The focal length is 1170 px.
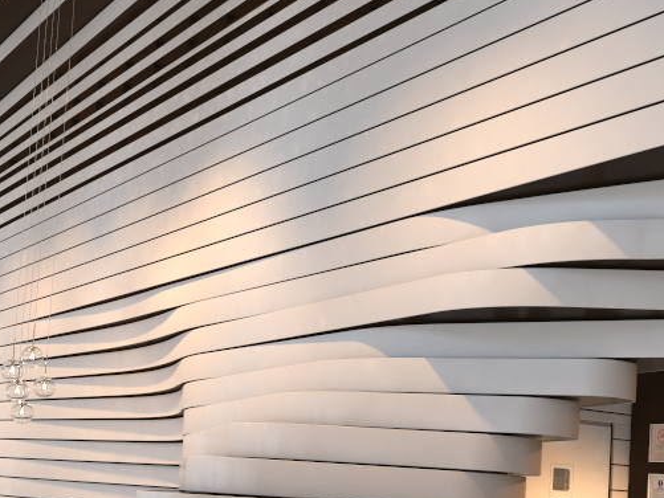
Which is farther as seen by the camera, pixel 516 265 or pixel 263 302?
pixel 263 302

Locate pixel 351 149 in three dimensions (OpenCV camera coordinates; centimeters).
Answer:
(11, -53, 649)

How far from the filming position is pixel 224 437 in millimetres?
5897

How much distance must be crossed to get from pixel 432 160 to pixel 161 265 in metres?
3.10

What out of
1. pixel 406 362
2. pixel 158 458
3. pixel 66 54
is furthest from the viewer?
pixel 66 54

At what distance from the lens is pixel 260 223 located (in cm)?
722

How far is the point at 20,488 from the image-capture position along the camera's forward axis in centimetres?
1061

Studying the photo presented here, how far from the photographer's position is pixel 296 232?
22.5 feet

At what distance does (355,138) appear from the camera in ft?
21.2

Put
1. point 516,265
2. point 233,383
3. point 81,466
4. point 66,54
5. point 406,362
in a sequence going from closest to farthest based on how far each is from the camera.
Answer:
point 516,265
point 406,362
point 233,383
point 81,466
point 66,54

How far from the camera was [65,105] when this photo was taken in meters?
10.9

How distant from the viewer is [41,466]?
1043 centimetres

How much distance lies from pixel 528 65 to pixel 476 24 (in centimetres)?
46

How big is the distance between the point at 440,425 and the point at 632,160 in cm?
150

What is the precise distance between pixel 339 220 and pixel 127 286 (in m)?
2.87

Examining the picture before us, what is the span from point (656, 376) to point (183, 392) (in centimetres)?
328

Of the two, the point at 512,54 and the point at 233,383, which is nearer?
the point at 512,54

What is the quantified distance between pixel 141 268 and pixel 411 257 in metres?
3.32

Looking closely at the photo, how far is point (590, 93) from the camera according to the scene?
5005mm

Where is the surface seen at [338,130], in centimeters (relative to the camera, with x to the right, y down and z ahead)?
(3, -65, 663)

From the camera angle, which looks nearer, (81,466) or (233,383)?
(233,383)

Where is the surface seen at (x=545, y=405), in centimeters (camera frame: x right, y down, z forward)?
(98, 72, 537)

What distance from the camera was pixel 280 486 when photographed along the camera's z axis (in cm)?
528
